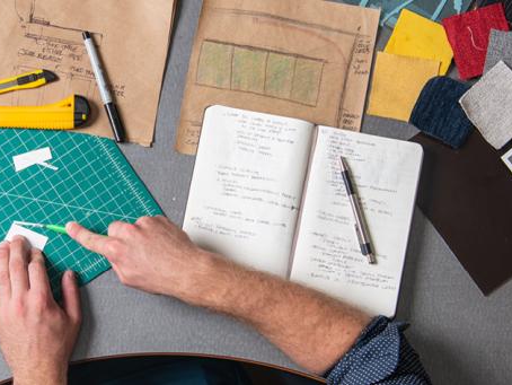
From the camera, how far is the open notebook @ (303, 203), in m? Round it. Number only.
1.13

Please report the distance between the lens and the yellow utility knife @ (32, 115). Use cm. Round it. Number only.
113

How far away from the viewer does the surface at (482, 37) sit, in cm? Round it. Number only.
115

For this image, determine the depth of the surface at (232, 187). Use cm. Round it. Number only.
113

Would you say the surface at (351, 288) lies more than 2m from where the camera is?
No.

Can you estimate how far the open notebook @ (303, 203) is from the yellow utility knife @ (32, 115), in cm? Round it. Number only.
34

